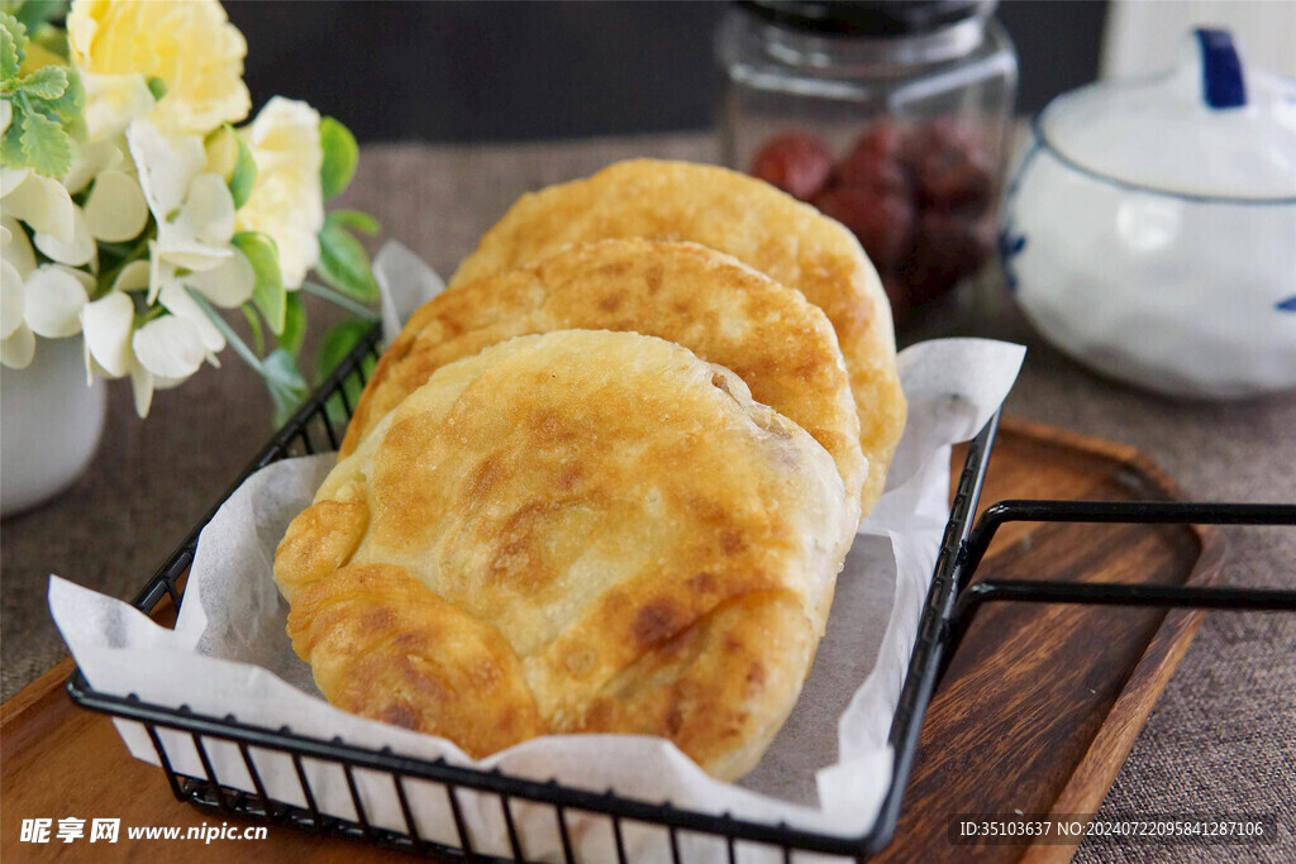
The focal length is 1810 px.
Distance from camera to the green leaf at pixel <265, 276>: does it exceed 82 cm? Return a boolean. Answer: false
What's the depth to the fried beef pastry at pixel <571, 552> (centimetres)? Round it. Just the number. Answer: 37
Find the depth of the blue painted teapot handle at pixel <1220, 70>. I need it in centimetres. Round it. Just the number. Answer: 49
For this image, determine the depth of the yellow rose at pixel <286, 184>. I need it in centimetres. Round it. Just the number. Answer: 46
I want to know how far the fried beef pastry at pixel <571, 552> is from the yellow rose at pixel <286, 184>. I need it in centimetres. Round it. Just the number. Answer: 15
I'd like to know the distance between the green leaf at pixel <265, 276> and the spot at pixel <1172, 729>. I need it in centimetres. Round it. Just the number. Answer: 24
